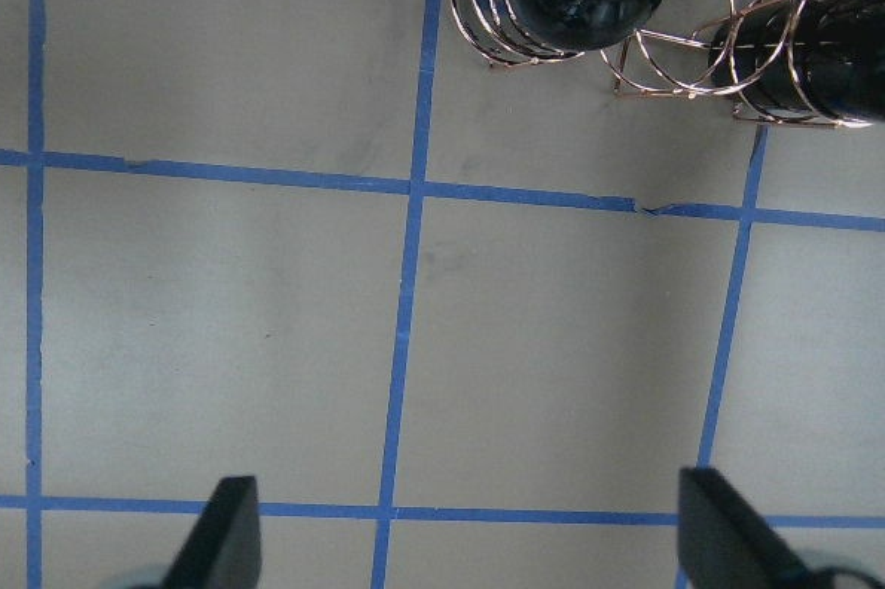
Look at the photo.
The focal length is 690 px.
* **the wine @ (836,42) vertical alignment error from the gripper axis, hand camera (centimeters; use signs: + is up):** 13.6
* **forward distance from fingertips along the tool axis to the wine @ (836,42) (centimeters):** 19.3
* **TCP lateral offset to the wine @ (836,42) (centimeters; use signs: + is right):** 19.8
